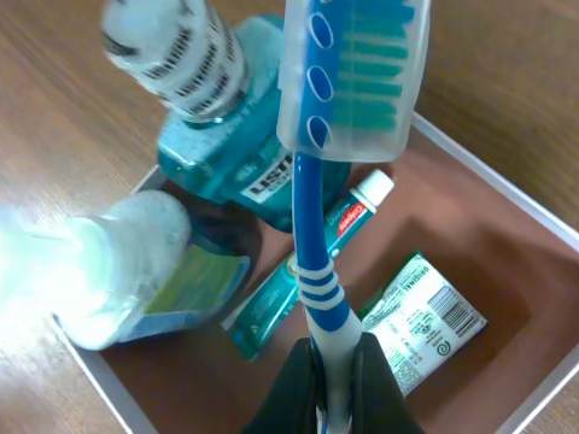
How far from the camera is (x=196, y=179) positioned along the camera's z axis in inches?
5.99

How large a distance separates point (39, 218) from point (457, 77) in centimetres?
34.5

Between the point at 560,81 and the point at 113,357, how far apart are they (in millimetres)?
308

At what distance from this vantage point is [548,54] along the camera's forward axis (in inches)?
9.38

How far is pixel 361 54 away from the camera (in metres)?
0.089

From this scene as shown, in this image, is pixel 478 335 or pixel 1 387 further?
pixel 1 387

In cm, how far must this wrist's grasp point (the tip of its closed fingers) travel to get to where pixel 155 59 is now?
8.9

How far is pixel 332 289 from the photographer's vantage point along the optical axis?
3.22 inches

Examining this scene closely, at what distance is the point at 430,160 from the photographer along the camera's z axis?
213mm

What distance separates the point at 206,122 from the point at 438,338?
0.157m

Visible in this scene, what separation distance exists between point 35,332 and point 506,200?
0.346 m

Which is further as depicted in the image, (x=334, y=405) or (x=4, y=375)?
(x=4, y=375)

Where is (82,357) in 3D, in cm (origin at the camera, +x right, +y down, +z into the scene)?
(-9.8, 6.7, 19.4)

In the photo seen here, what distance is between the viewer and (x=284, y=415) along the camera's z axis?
0.199 feet

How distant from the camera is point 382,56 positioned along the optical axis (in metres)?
0.089

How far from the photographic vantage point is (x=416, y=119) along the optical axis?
6.67 inches

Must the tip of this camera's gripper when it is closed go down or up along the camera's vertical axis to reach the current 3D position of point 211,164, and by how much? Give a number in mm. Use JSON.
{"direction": "up", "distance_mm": 54}

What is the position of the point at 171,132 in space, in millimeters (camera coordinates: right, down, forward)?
(-43, -31, 148)

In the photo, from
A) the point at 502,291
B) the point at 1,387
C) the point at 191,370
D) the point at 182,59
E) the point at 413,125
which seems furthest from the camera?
the point at 1,387

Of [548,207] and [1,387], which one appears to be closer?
[548,207]

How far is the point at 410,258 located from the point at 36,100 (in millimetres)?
353

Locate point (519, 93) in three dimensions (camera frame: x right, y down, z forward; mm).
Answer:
(148, -80, 240)

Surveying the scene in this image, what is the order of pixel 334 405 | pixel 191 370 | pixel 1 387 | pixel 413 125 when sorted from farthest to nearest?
pixel 1 387 → pixel 191 370 → pixel 413 125 → pixel 334 405

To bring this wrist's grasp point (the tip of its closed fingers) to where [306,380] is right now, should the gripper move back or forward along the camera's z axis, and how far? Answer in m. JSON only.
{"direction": "back", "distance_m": 0.023}

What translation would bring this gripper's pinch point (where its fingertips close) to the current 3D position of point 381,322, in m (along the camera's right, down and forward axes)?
(0.043, 0.023, 0.115)

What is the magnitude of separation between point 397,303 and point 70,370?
25.1cm

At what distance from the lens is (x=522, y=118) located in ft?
0.776
